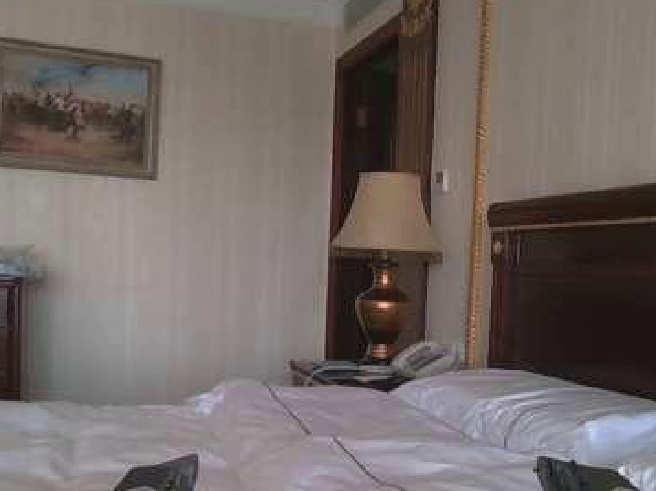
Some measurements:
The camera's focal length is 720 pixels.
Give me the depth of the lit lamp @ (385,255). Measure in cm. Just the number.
273.1
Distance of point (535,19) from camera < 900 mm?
no
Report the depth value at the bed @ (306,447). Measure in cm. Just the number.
115.8
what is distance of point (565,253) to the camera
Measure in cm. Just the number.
203.9
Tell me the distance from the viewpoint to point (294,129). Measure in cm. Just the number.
405.4
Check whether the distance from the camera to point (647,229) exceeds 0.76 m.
yes
